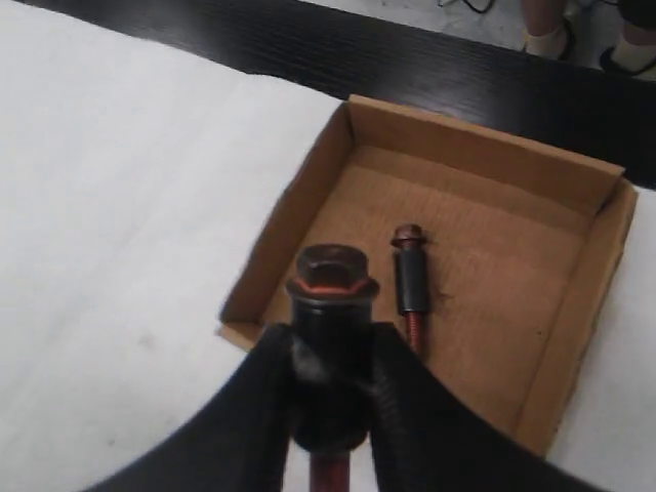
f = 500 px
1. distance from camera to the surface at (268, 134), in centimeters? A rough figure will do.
~33 centimeters
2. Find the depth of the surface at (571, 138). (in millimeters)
~280 millimeters
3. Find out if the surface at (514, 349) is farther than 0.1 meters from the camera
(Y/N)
Y
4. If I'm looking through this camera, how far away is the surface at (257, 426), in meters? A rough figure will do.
~0.08 meters
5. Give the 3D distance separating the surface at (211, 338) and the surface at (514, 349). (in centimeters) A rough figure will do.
~16 centimeters
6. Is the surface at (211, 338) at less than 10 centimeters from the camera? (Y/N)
N
